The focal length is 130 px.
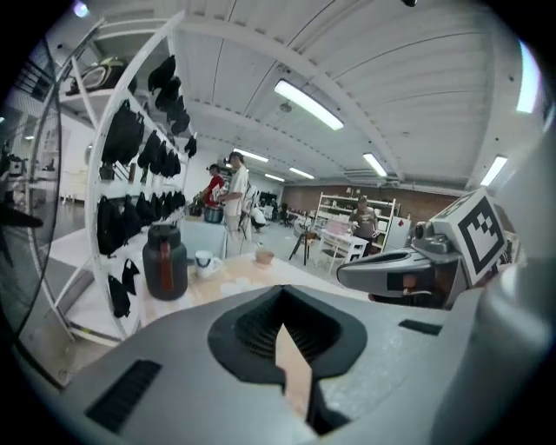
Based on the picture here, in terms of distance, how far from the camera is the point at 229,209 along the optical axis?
5.341ft

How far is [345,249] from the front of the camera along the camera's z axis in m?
2.186

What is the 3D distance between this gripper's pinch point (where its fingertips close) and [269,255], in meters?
0.648

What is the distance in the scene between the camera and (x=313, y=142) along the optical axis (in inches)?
119.25

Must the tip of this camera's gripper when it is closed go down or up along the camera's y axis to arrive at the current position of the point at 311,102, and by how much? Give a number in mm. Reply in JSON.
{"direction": "up", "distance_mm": 1617}

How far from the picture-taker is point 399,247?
259.1 cm

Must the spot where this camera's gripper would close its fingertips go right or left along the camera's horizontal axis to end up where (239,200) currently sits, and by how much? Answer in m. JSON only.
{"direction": "left", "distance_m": 0.530}

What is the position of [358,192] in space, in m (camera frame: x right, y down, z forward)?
(2.721, -0.978, 4.107)

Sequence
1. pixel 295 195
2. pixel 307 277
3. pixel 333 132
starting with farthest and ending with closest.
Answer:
pixel 295 195, pixel 333 132, pixel 307 277

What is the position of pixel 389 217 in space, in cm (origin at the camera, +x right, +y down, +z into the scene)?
(302.9, -8.0, 300.4)

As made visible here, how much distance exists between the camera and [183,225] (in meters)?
1.389

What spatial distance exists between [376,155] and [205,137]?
16.440 feet

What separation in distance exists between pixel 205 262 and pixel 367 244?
2885mm

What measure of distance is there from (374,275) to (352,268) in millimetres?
28

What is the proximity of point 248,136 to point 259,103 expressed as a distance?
4.968ft

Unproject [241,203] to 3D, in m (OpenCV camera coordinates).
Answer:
(-0.508, -0.220, 1.663)

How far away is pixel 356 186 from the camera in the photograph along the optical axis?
4265 mm

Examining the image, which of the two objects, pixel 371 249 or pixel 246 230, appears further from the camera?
pixel 371 249

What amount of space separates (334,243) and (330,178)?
3.684 metres

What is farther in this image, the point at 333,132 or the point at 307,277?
the point at 333,132

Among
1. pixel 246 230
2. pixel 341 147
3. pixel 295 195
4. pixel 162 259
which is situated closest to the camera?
pixel 162 259

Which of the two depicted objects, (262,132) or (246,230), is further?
(262,132)

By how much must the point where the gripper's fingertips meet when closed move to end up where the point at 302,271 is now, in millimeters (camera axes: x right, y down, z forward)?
(120, 233, 591)

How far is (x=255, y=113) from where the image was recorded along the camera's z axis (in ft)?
7.521

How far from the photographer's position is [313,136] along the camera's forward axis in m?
2.800

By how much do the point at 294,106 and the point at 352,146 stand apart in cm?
167.7

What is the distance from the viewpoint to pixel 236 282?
1.611ft
